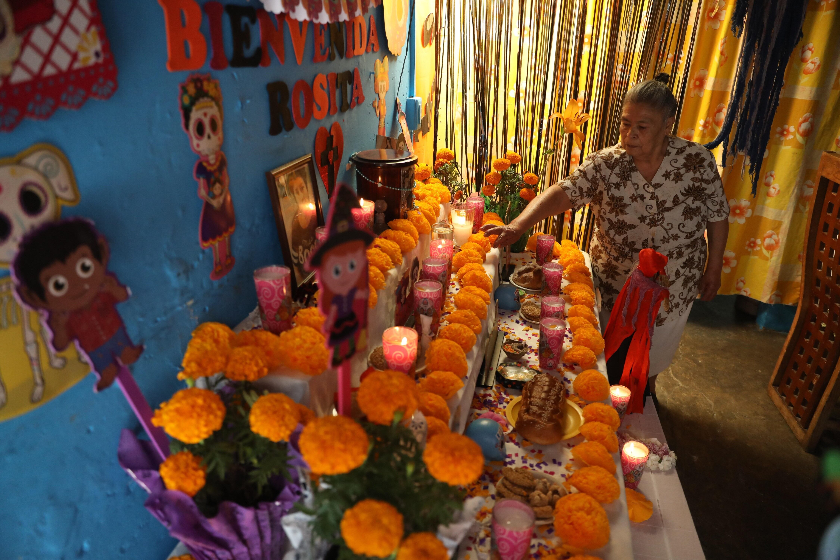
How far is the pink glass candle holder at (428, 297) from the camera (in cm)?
146.4
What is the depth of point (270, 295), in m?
1.112
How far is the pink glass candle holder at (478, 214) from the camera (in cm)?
224.4
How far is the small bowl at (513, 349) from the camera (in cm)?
176.1
